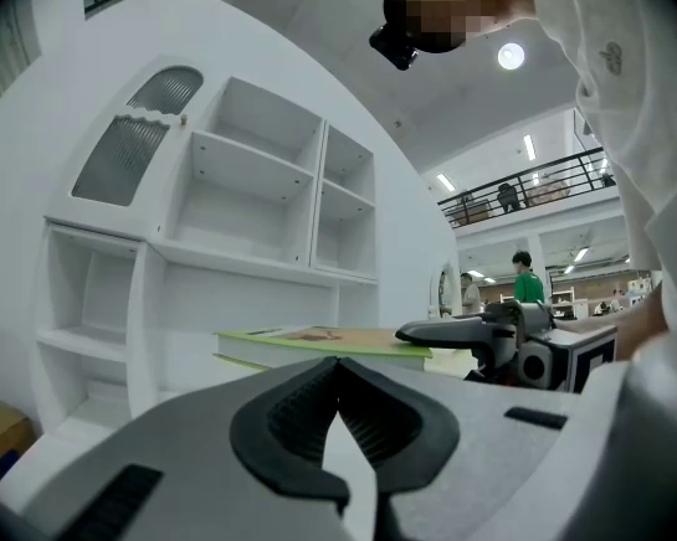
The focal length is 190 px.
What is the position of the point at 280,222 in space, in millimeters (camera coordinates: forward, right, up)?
(725, -235, 193)

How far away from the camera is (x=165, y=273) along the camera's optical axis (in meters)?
0.469

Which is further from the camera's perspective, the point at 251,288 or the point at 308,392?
the point at 251,288

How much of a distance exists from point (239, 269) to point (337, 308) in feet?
1.532

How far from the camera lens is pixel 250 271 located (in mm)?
559

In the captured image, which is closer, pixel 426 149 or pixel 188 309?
pixel 188 309

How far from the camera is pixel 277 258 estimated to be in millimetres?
704

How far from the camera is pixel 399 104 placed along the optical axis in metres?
3.095

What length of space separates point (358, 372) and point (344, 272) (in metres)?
0.512

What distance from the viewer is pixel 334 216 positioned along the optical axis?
32.53 inches

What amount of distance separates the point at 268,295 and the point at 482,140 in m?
4.890

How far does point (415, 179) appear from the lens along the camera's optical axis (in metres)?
1.525

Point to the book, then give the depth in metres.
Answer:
[316,341], 0.173 metres

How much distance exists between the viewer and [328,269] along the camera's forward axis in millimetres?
560

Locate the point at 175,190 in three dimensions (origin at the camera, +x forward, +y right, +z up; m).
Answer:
(0.394, -0.443, 0.218)

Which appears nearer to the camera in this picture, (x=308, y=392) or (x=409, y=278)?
(x=308, y=392)

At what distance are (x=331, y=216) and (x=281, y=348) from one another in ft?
2.402

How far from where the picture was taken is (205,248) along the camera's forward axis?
0.378m
